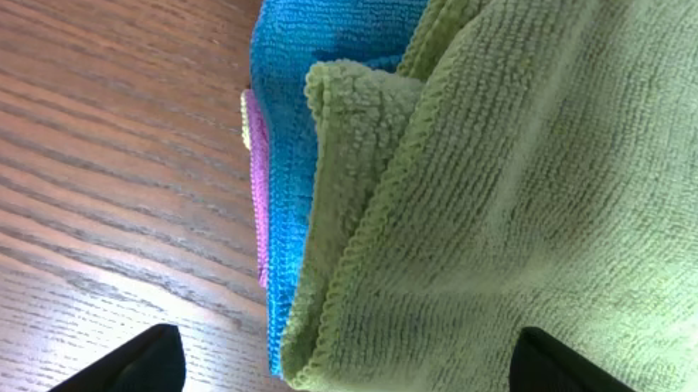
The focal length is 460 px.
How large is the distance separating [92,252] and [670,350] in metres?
0.222

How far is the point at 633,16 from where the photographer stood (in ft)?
0.327

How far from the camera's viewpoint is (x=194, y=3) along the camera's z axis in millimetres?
201

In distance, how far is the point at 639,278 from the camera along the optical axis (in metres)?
0.119

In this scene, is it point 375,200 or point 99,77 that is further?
point 99,77

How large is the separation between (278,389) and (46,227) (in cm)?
13.3

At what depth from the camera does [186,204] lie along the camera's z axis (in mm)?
212

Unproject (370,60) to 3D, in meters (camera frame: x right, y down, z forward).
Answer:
(0.006, -0.038, 0.128)

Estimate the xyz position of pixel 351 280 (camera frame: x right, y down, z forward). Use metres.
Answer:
(0.001, 0.020, 0.109)

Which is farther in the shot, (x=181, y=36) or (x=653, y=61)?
(x=181, y=36)

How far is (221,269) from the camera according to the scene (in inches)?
8.64

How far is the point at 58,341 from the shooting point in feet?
0.680

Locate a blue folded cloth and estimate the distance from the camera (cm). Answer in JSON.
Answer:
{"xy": [285, 112], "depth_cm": 13.6}

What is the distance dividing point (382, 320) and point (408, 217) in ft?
0.094

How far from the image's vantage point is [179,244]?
0.214 metres

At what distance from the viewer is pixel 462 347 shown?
122 millimetres

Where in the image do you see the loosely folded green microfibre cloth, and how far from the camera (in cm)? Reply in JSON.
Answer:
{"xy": [567, 186], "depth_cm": 10.9}

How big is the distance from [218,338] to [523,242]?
0.163 m
